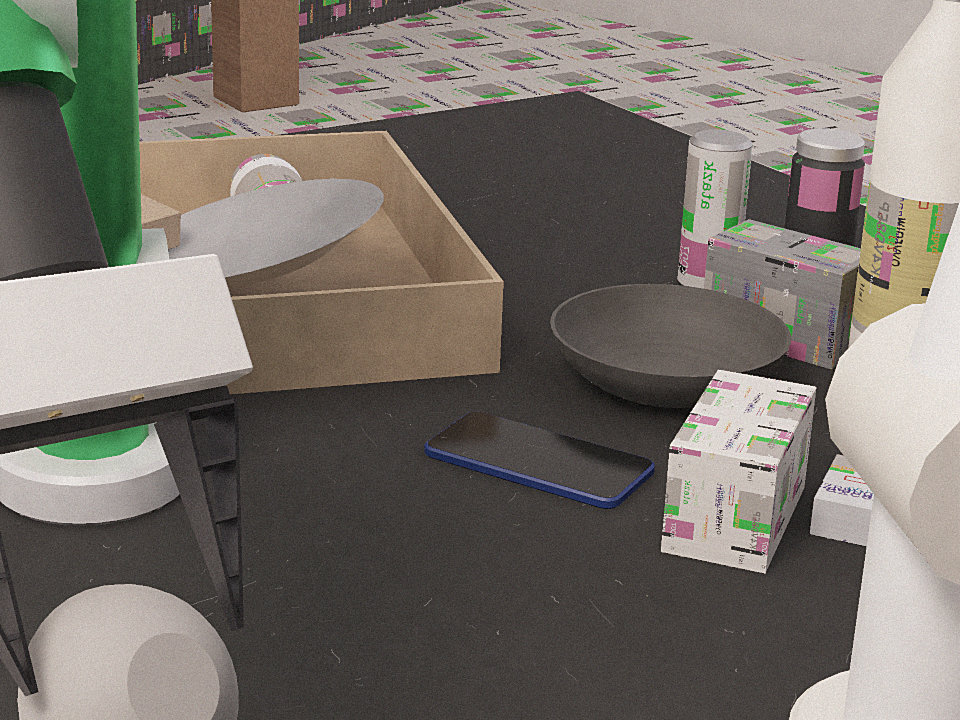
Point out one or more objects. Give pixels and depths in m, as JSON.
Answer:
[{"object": "box", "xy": [737, 470], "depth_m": 1.099}, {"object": "bowl", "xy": [666, 340], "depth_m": 1.427}]

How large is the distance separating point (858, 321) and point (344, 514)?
452mm

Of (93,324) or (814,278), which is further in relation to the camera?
(814,278)

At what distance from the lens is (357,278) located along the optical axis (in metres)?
1.551

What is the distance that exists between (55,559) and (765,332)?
0.575 m

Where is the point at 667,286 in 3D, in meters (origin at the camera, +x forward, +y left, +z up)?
(1.437, -0.149, 0.059)

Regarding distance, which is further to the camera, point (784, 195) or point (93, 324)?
point (784, 195)

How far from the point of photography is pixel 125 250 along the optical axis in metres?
1.101

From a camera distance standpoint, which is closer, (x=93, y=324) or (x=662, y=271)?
(x=93, y=324)

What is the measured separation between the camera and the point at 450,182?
1.812 m

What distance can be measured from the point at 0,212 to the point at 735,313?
873mm

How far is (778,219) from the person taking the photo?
1.742 metres

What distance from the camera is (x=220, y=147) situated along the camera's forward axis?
5.463 ft

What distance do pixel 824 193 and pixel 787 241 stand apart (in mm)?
86

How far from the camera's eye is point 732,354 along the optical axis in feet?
4.595

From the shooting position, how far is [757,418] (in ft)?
3.763

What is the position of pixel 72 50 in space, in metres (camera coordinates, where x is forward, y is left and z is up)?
(0.664, 0.150, 0.114)

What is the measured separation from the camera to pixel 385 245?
1.628m
